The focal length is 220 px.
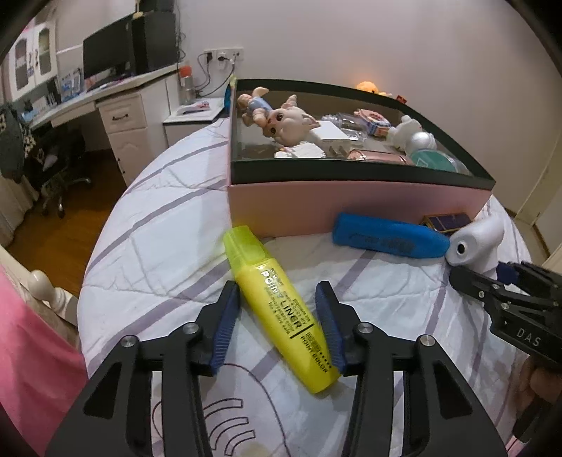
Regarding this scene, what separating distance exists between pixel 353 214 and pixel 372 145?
6.76 inches

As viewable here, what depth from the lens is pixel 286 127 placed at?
17.5 centimetres

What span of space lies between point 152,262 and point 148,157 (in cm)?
110.9

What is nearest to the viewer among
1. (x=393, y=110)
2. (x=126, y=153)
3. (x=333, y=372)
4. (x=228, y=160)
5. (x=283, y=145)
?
(x=333, y=372)

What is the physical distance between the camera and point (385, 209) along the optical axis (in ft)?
0.47

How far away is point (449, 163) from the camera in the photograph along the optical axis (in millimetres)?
146

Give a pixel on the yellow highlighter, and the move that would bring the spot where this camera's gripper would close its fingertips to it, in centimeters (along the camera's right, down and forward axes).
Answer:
[281, 313], offset (0.3, 0.4, -3.2)

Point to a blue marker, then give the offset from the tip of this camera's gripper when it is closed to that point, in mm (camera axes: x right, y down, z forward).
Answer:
(390, 237), offset (78, -30, 2)

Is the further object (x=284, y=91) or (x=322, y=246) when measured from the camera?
(x=284, y=91)

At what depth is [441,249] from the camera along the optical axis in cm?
13.4

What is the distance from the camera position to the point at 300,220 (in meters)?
0.14

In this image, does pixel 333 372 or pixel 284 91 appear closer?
pixel 333 372

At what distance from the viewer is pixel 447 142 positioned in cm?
20.8

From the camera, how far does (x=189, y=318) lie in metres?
0.10

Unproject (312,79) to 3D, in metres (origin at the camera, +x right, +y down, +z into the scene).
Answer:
(0.221, -0.915, 1.065)

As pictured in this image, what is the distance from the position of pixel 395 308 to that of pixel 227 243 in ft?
0.36

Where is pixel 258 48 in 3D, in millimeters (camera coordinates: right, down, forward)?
(-101, -1067, 928)

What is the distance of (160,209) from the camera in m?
0.15

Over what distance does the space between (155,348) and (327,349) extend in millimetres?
76
